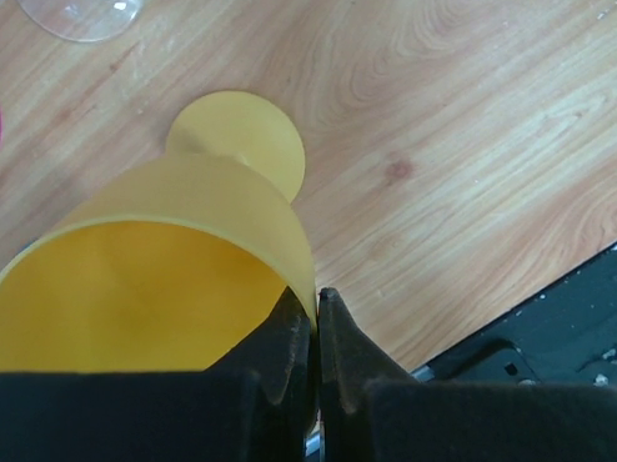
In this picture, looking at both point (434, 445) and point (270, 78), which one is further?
point (270, 78)

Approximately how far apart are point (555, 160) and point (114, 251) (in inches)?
9.16

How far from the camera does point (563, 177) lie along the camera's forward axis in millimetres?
270

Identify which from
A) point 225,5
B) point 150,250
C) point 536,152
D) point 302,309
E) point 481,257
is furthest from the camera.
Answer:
point 481,257

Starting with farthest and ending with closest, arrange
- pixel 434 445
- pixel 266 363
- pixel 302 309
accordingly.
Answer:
pixel 302 309, pixel 266 363, pixel 434 445

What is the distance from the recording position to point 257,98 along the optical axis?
253mm

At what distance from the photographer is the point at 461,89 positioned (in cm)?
25.4

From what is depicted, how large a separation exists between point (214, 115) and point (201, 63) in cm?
2.7

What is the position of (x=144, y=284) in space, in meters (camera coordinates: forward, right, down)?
(0.160, -0.054, 0.017)

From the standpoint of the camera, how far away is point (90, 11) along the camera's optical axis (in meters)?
0.24

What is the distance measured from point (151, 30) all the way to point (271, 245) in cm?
18.1

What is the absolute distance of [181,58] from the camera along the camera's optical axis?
248 millimetres

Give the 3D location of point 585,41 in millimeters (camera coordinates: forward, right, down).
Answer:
(245, 142, -97)

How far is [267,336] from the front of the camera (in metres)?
0.10

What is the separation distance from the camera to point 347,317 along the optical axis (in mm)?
112

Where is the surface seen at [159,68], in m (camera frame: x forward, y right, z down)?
(0.250, -0.076, -0.083)

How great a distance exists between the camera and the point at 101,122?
10.24 inches

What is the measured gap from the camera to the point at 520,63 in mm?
249

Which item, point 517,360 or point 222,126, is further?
point 517,360

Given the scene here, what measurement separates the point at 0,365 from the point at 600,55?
28.7 centimetres

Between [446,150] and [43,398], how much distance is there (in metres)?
0.26

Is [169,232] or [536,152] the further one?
[536,152]

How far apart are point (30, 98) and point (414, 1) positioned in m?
0.20
